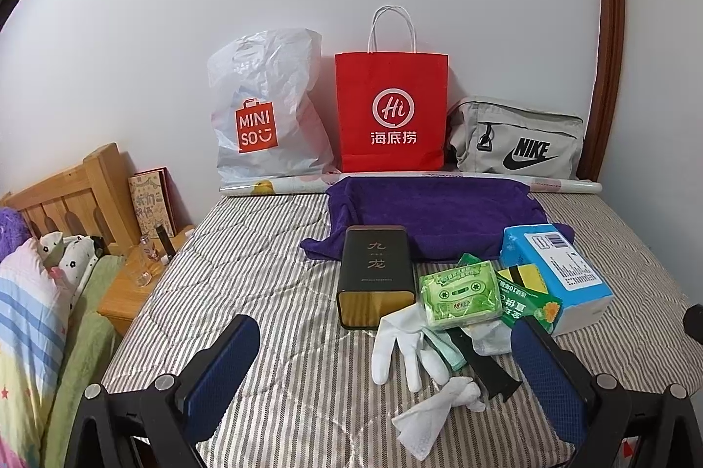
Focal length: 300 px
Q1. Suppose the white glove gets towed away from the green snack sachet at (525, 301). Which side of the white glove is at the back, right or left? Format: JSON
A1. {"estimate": "right"}

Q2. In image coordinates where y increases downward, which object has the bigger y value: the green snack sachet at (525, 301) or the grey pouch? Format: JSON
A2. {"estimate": "the green snack sachet"}

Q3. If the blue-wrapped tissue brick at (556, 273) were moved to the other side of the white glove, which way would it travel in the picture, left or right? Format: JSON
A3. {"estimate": "left"}

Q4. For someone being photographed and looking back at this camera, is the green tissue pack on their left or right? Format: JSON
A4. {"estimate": "left"}

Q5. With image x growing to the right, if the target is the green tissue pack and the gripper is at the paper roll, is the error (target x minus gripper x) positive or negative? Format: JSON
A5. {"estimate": "positive"}

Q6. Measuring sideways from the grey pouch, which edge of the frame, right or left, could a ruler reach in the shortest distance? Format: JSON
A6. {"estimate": "right"}

